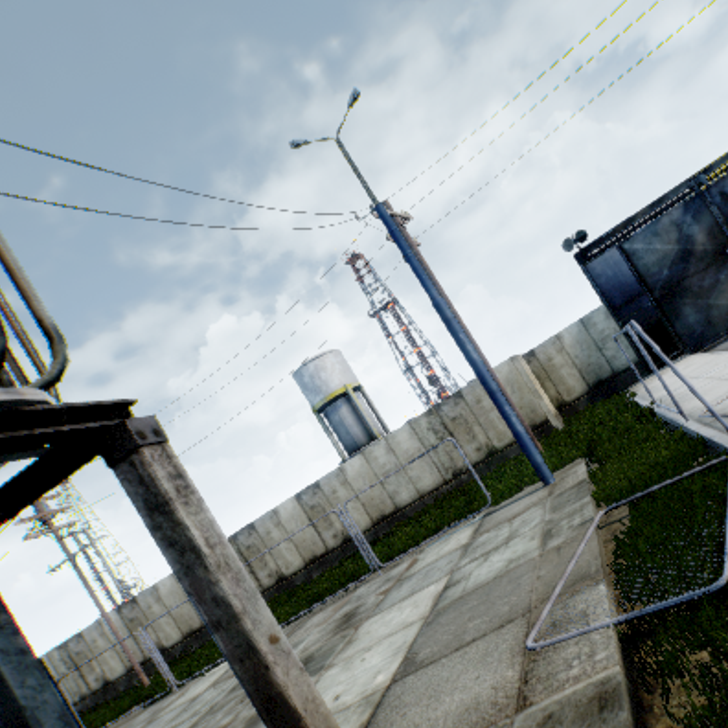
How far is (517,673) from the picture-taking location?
488 centimetres

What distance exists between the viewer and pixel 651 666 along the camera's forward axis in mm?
3809

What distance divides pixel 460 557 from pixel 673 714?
819 centimetres

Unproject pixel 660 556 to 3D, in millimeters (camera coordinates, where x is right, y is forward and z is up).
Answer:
(2992, 5414, -1938)

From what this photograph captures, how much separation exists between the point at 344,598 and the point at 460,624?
342 inches

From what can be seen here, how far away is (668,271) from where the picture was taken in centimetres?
2362

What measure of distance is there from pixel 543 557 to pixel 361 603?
641cm

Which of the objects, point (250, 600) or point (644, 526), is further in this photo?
point (644, 526)

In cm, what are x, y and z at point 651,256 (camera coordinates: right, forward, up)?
(1213, 2387, 446)

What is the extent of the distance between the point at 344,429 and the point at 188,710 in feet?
102

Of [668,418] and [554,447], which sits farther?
[554,447]

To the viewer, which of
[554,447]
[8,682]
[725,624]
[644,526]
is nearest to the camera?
[725,624]

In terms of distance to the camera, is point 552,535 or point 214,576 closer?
point 214,576

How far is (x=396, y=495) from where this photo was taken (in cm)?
2407

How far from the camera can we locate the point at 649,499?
733cm

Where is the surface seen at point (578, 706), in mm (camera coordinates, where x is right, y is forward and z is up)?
(1523, 3799, -2449)

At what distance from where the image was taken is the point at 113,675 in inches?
1134

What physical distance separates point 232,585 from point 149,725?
13343mm

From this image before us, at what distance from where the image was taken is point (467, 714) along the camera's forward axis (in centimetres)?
473

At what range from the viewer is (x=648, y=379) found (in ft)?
73.2

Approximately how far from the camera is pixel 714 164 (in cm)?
2339

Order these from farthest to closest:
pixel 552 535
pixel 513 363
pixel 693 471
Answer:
pixel 513 363
pixel 552 535
pixel 693 471

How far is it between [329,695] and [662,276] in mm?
22177
